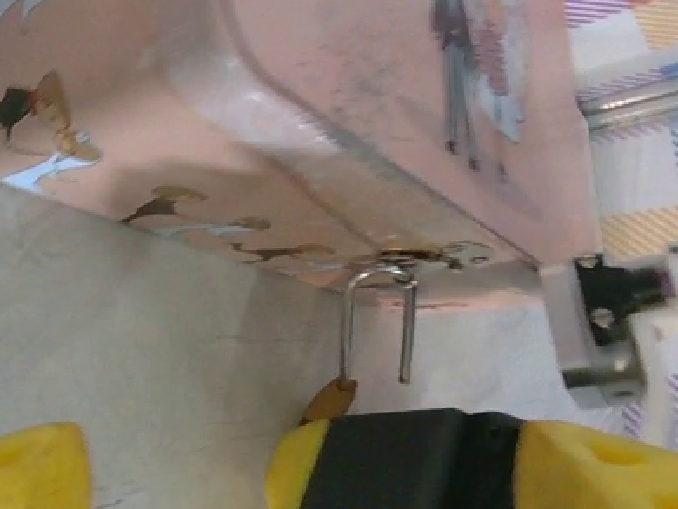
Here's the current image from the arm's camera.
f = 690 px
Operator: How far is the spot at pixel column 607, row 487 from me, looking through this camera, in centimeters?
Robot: 7.4 centimeters
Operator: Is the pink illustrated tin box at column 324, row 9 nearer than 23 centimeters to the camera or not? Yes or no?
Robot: yes
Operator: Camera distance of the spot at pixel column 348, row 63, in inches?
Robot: 5.7 inches
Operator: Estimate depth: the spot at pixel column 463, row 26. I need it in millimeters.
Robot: 209 millimeters
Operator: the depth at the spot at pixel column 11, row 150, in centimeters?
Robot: 15.1 centimeters
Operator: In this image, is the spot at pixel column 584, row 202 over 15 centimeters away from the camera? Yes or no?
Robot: yes
